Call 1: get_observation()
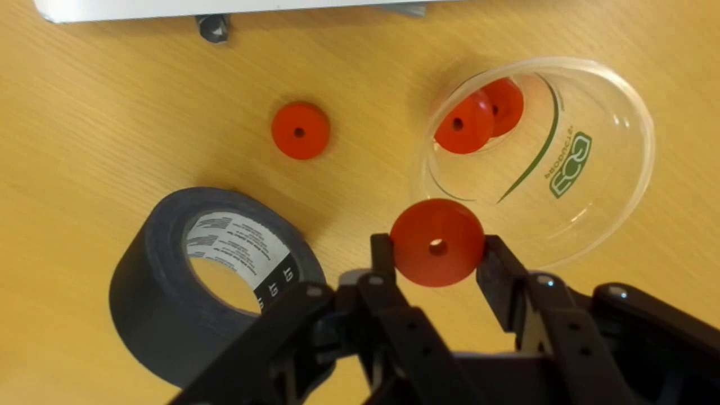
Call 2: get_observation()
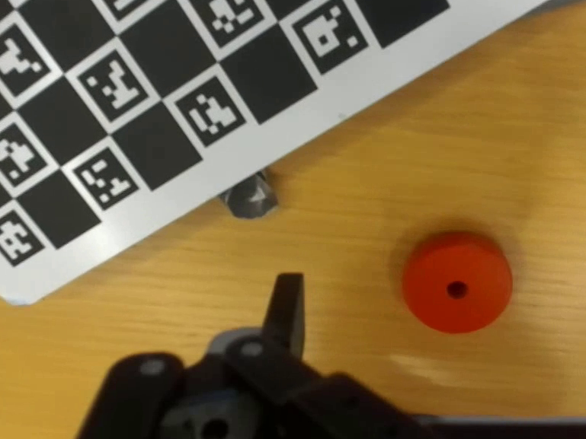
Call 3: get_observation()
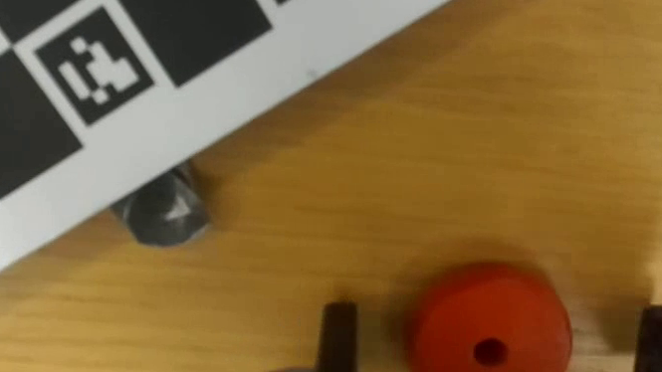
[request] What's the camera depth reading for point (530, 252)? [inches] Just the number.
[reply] 6.3
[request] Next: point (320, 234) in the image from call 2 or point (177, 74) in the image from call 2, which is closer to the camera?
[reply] point (177, 74) in the image from call 2
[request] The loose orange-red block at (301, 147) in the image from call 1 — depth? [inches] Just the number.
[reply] 10.5
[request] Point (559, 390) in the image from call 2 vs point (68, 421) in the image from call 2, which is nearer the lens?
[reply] point (559, 390) in the image from call 2
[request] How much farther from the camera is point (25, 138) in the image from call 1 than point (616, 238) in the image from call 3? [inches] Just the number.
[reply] 4.9
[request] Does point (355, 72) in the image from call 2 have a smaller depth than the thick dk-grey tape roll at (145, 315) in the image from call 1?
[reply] Yes
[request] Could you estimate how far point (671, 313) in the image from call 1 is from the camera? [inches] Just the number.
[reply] 4.3
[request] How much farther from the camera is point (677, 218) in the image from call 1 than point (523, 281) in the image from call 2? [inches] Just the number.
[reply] 4.1
